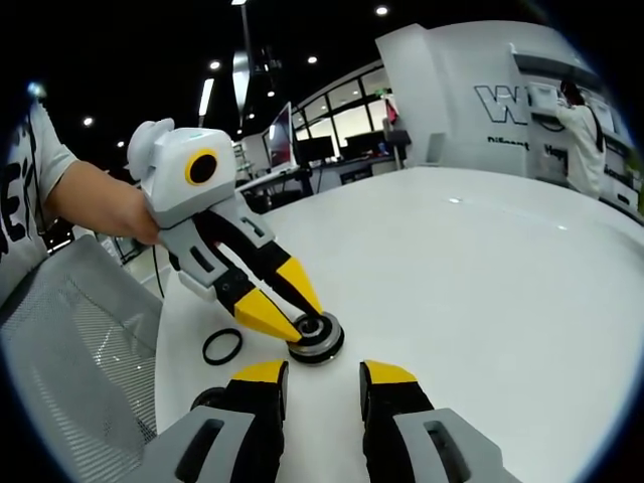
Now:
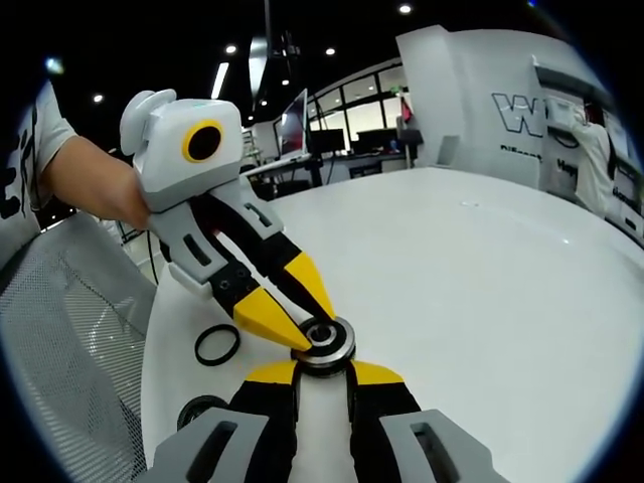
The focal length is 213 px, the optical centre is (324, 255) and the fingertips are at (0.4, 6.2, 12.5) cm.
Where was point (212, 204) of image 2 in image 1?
[213, 219]
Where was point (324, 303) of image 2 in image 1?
[312, 300]
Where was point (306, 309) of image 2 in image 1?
[297, 306]
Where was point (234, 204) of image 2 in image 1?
[232, 218]
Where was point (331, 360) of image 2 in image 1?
[320, 348]
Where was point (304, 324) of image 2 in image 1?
[296, 319]
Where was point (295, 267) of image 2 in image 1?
[286, 270]
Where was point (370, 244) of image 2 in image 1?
[358, 246]
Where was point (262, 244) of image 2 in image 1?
[256, 252]
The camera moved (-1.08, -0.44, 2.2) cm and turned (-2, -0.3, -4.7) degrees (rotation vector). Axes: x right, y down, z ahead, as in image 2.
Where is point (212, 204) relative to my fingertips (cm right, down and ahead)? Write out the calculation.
In image 1: (213, 219)
Lens distortion: too large to triangulate
Depth by eye ≈ 14.2 cm
Right of the camera ≈ -8.4 cm
Down from the camera ≈ -3.9 cm
Offset = (right, down, depth) - fingertips = (-8.4, -3.9, 14.2) - (0.4, 6.2, 12.5) = (-8.8, -10.1, 1.7) cm
Between the fingers? no
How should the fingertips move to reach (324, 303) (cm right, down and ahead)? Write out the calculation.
In image 1: (312, 300)
Lens distortion: small
Corrected for the turn = (312, 300) rotated by (2, 0.3, 4.7) degrees = (310, 291)
Parallax in x = 310 - 324 = -14 px
Pixels from centre = 310 - 324 = -14 px
Depth = (focal length × move right - pixels from centre × move ahead) / parallax = (213 × (-1.08) - (-14) × 2.2) / (-14) = (-230.04 - (-30.8)) / (-14) = -199.24 / (-14) = 14.2 cm
Right of the camera = (x - centre x) × depth / focal length = (324 - 324) × 14.2 / 213 = 0.0 cm
Down from the camera = (y - centre y) × depth / focal length = (303 - 255) × 14.2 / 213 = 3.2 cm
Offset = (right, down, depth) - fingertips = (0.0, 3.2, 14.2) - (0.4, 6.2, 12.5) = (-0.4, -3.0, 1.7) cm
Between the fingers? no
